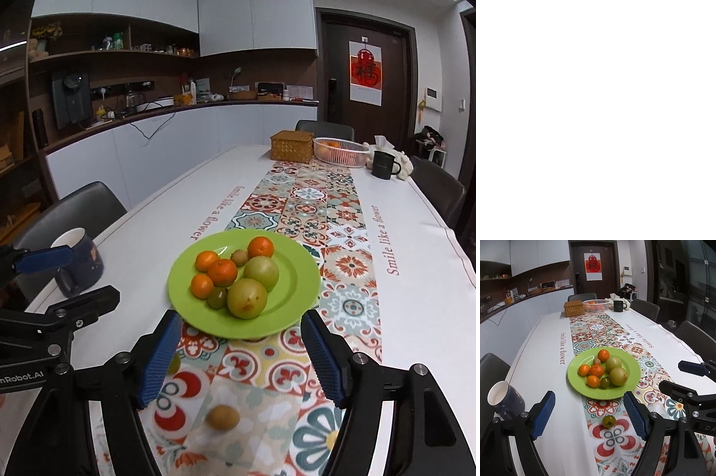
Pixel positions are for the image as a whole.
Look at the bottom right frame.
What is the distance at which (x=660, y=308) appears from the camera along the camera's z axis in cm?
175.5

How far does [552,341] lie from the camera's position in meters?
0.52

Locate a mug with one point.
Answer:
(505,401)

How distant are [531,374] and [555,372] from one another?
0.10 meters

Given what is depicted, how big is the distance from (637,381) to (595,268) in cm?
241.8

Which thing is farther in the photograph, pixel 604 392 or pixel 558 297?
pixel 558 297

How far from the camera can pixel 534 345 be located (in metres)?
0.51

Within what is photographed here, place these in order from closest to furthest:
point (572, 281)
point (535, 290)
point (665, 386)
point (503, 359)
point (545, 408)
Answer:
point (545, 408) → point (665, 386) → point (503, 359) → point (535, 290) → point (572, 281)

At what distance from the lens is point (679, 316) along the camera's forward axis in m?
1.98

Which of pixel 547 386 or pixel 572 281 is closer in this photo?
pixel 547 386

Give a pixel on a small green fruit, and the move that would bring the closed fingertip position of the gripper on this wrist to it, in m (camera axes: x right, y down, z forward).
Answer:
[608,421], offset (0.034, 0.086, 0.070)

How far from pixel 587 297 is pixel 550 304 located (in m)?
0.78

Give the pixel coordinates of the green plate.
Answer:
[634,371]

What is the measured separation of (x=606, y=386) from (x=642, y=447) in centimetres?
17.6

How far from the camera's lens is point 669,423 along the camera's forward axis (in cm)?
6.3

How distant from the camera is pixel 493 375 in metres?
0.30

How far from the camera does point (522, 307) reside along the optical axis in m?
1.36

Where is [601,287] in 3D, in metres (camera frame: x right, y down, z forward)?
(0.103, -1.506, 2.058)

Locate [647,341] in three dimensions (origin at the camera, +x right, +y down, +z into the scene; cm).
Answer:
(23.7, -8.1, 49.1)

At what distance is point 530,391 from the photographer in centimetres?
28.5
